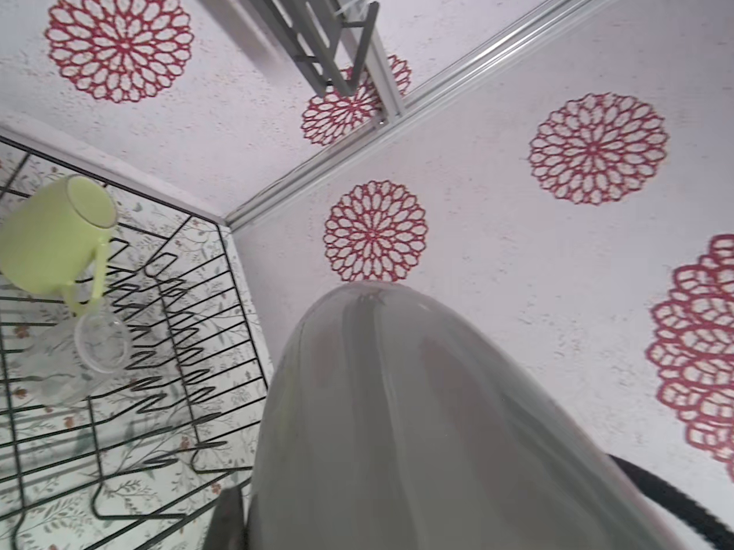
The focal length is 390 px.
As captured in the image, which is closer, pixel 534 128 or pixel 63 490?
pixel 63 490

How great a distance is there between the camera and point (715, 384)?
0.662 m

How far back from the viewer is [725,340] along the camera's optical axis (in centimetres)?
66.4

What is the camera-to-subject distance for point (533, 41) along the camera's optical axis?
0.740m

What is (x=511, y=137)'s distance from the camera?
75.0 centimetres

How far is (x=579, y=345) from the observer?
2.311ft

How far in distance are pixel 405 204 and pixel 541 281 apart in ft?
0.842

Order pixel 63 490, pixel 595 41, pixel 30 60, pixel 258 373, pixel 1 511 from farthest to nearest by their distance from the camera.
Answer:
1. pixel 595 41
2. pixel 258 373
3. pixel 30 60
4. pixel 63 490
5. pixel 1 511

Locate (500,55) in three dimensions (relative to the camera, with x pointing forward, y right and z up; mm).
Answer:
(738, 209, 343)

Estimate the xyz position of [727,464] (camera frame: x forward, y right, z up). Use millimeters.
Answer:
(652, 462, -239)

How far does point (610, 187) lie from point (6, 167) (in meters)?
0.835

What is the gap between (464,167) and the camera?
767 millimetres

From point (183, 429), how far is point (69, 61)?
0.438m

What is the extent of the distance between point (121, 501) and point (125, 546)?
3.9cm

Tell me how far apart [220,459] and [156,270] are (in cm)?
27.2

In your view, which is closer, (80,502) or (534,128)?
(80,502)

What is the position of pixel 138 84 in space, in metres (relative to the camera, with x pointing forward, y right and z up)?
(0.457, -0.294, 0.234)

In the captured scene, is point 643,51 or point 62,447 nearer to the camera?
point 62,447

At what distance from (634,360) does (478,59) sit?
50.4cm

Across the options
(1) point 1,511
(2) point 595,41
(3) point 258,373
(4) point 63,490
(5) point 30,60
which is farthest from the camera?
(2) point 595,41

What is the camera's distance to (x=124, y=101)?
46.3 centimetres

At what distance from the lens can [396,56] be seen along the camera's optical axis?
0.650 meters

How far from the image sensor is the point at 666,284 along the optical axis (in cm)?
68.5
